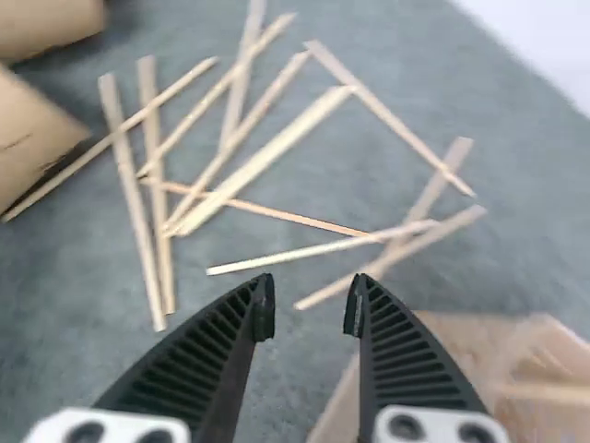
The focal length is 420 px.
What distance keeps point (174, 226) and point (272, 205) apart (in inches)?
3.13

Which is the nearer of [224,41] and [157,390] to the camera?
[157,390]

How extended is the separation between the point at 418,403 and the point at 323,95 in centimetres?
32.5

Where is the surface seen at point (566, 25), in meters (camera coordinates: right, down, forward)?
(0.247, -0.172, 0.374)

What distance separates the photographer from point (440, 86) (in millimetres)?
398

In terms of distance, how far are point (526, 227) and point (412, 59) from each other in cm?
18.9

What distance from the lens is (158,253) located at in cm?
32.0

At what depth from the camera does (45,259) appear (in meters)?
0.301

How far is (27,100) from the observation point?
253 millimetres

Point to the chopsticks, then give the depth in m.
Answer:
(230, 147), 0.351 m

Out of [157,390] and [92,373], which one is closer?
[157,390]

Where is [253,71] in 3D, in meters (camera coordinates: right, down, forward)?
(-0.033, -0.127, 0.365)

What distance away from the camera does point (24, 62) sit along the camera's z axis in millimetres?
321

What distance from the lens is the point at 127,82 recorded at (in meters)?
0.334

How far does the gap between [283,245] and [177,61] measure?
0.574ft

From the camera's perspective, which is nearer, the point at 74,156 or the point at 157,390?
the point at 157,390

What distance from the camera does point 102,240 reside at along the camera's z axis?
31.2 cm

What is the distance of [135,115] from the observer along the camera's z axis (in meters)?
0.333
